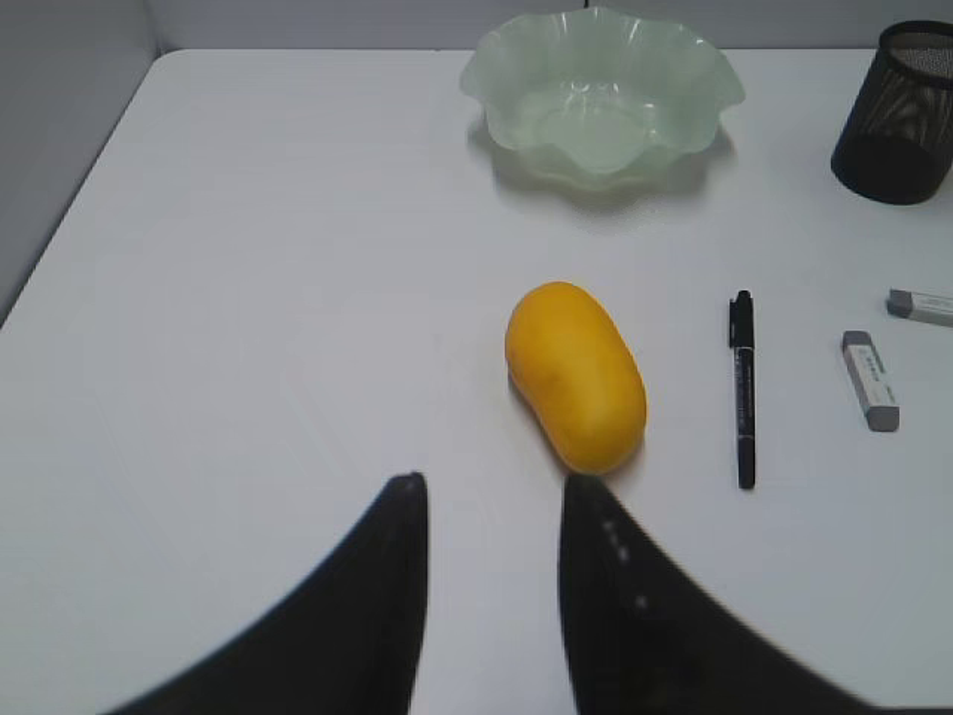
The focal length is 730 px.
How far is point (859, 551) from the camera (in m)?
0.368
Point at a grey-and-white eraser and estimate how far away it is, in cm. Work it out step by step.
Location: (865, 365)
Opposite edges: (851, 330), (889, 431)
Span in the image = √((889 - 851)² + (431 - 330)²) = 108 px
Actual span ≈ 6.6 cm
Depth = focal length · actual span / span in the image = 730 · 6.6 / 108 = 44.6 cm
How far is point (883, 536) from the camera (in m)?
0.374
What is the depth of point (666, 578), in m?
0.086
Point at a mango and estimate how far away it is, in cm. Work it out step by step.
Location: (574, 368)
Opposite edges: (527, 293), (627, 456)
Span in the image = √((627 - 527)² + (456 - 293)²) = 191 px
Actual span ≈ 10.8 cm
Depth = focal length · actual span / span in the image = 730 · 10.8 / 191 = 41.3 cm
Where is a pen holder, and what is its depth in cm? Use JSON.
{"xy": [891, 157], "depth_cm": 52.1}
